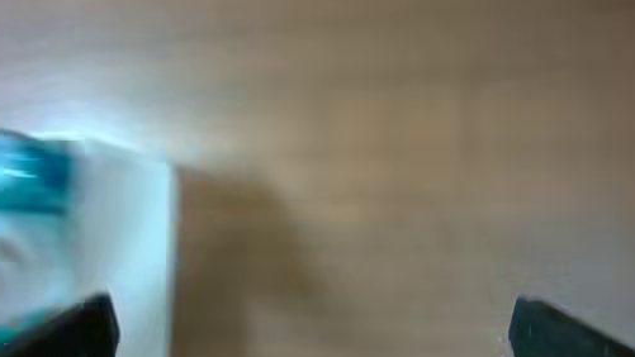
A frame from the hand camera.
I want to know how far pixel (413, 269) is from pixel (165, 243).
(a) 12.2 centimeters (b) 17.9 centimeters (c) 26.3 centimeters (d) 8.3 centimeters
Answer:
b
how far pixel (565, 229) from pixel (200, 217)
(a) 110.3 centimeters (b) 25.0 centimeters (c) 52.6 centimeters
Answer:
b
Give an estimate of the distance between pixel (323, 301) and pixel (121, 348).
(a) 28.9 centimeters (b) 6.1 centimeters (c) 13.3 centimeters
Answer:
c
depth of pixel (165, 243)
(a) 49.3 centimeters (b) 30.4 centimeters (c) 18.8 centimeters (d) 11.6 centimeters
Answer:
b
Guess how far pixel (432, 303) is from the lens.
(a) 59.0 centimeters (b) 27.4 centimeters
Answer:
b
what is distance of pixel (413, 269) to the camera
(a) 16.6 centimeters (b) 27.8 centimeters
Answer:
b
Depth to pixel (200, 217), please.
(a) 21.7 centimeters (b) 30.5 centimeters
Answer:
b
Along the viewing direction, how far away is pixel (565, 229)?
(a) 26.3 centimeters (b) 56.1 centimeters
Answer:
a
